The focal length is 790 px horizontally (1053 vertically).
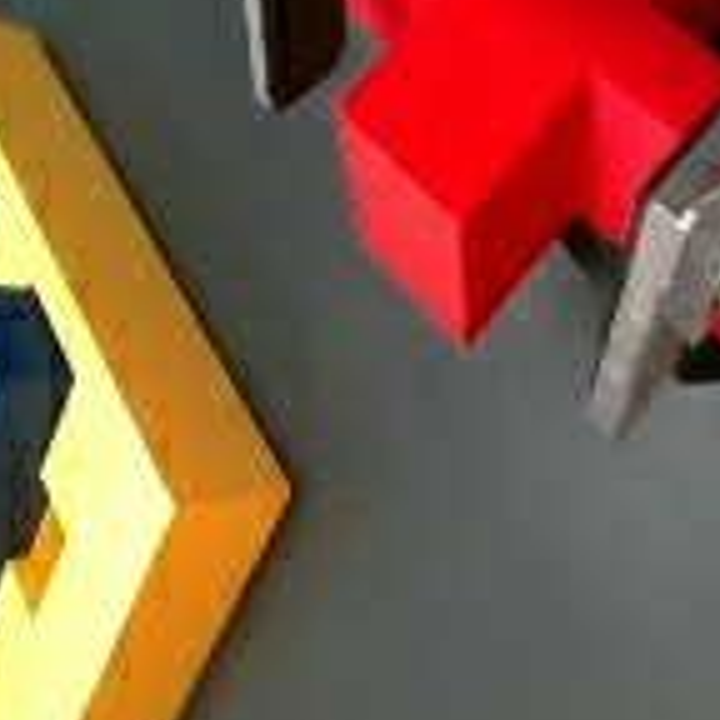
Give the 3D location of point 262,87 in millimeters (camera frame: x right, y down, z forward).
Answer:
(-22, -46, 178)

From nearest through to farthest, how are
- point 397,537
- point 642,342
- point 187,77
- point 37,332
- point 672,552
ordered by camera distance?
1. point 642,342
2. point 672,552
3. point 397,537
4. point 37,332
5. point 187,77

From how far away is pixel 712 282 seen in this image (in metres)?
0.113

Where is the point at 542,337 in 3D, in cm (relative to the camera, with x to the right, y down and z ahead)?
(5.1, -0.5, 21.8)

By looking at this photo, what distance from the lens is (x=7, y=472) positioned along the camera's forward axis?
0.888ft

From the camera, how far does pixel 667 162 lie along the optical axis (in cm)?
11.6

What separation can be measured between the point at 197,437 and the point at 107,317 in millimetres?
46

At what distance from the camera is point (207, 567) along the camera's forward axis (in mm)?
261

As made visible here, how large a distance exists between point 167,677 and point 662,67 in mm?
231

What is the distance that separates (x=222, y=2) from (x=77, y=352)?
0.380ft

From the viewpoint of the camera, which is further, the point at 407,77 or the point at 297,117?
the point at 297,117

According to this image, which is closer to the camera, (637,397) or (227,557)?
(637,397)

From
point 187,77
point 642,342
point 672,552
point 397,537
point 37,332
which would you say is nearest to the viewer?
point 642,342

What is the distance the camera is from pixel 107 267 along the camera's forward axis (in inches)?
11.46

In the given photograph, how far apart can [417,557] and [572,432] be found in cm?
6.0

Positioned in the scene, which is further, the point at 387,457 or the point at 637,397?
the point at 387,457

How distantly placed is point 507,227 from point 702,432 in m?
0.085

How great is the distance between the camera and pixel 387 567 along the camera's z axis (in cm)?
25.0

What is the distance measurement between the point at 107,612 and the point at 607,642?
6.04 inches

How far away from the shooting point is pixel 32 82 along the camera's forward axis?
1.142ft

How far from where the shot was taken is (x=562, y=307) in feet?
0.702

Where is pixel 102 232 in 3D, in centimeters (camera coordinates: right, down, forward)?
(-9.8, -3.7, 30.4)

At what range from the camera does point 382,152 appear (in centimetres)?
13.4
